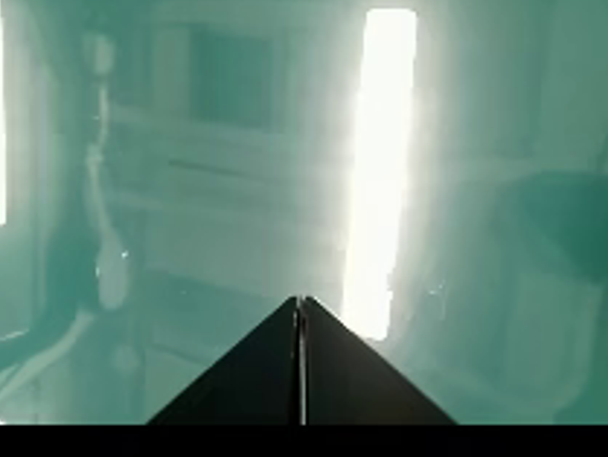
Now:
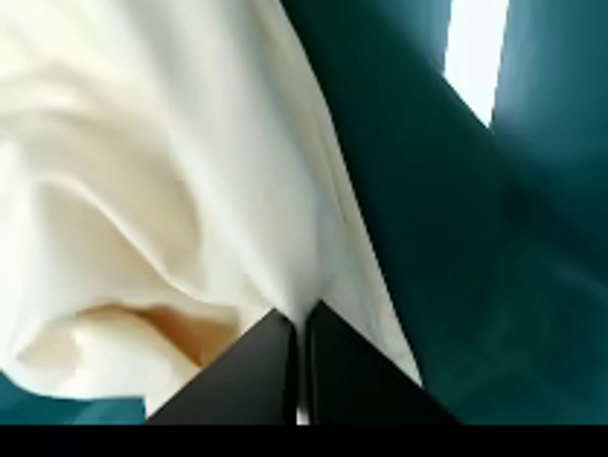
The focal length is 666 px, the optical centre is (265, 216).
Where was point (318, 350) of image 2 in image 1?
on the gripper
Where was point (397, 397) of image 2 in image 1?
on the gripper
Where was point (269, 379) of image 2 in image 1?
on the gripper
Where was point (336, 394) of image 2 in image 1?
on the gripper
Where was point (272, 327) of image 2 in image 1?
on the gripper
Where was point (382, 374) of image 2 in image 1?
on the gripper
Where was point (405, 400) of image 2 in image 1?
on the gripper
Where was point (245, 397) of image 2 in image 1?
on the gripper
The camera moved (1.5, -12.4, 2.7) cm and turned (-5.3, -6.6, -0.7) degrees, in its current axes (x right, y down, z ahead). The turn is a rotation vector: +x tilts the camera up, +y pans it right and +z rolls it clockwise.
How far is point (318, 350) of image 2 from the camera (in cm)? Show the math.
Match in image 1: it moves with the camera, so can't triangulate
Depth by eye ≈ 13.3 cm
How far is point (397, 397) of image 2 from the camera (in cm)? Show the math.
Match in image 1: it moves with the camera, so can't triangulate
Depth by eye ≈ 11.0 cm
